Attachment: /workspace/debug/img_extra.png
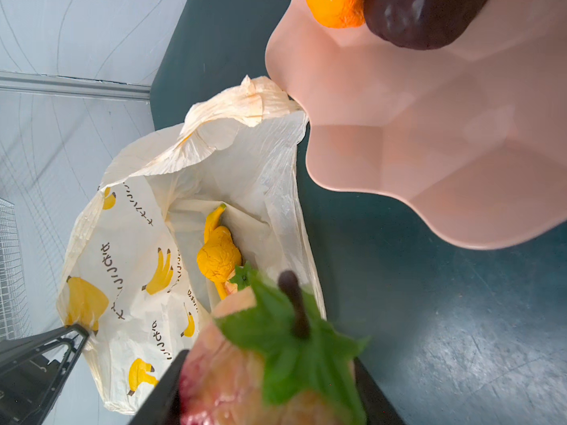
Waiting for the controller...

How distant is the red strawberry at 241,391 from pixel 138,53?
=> 71.4 centimeters.
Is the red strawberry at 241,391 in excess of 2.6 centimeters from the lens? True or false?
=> True.
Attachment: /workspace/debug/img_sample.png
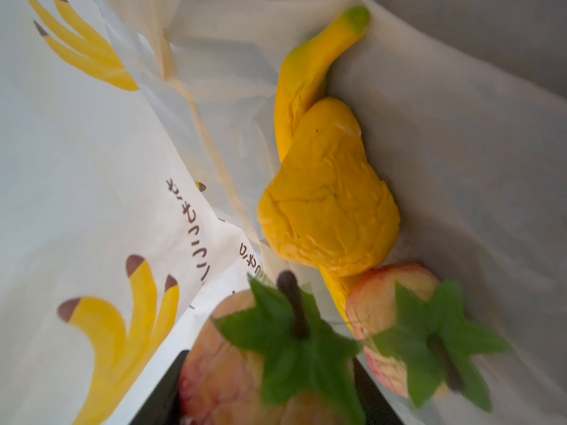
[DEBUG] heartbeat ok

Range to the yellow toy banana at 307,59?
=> 12.0 centimeters.
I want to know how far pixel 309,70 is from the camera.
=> 12.2 centimeters.
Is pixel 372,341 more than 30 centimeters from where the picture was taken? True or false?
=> False.
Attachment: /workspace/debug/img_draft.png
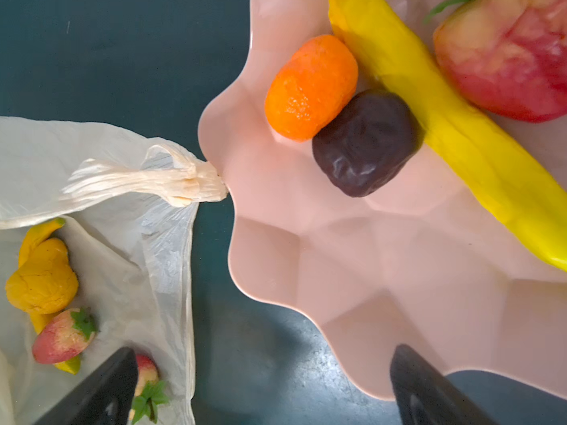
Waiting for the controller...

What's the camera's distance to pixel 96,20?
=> 29.4 centimeters.
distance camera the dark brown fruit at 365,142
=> 15.8 centimeters.
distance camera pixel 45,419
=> 5.8 centimeters.
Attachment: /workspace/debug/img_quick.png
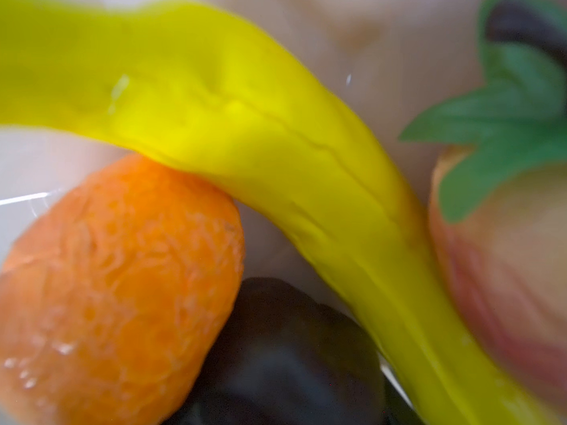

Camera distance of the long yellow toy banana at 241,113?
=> 5.2 centimeters.
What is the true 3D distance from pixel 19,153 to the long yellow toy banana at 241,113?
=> 6.2 centimeters.
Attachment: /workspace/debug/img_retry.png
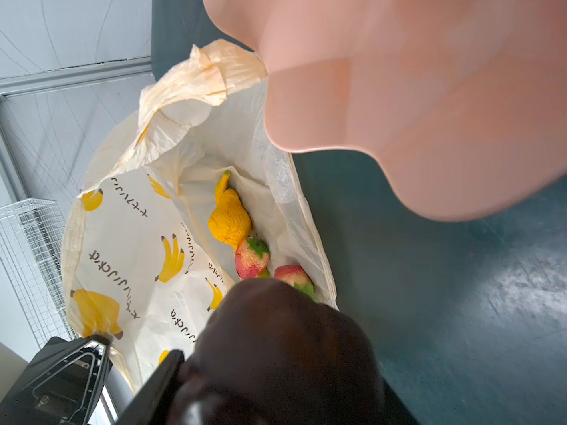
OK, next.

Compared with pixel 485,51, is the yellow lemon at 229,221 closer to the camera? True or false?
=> False.
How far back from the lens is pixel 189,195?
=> 47.1 centimeters.
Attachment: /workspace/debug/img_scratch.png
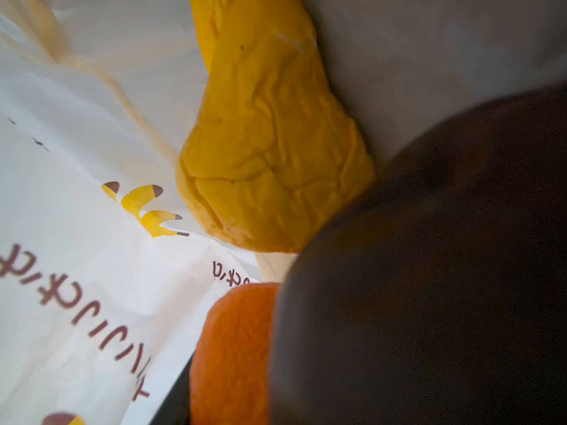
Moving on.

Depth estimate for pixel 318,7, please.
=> 6.8 centimeters.
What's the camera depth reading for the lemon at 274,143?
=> 6.7 centimeters.
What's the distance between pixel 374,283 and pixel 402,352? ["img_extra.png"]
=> 5.4 centimeters.
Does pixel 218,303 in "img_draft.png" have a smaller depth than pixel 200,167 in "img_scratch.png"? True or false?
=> False.
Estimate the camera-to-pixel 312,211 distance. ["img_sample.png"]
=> 12.3 centimeters.
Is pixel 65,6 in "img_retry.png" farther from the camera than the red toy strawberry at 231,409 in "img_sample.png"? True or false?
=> True.
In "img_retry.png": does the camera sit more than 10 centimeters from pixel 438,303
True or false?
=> True.
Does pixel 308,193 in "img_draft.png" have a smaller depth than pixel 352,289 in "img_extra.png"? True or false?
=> True.
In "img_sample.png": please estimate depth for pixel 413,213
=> 12.4 centimeters.
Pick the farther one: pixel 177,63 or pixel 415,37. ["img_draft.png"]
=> Pixel 177,63.
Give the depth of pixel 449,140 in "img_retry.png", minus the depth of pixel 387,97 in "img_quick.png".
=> 2.8 centimeters.
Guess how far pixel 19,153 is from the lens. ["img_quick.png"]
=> 6.4 centimeters.
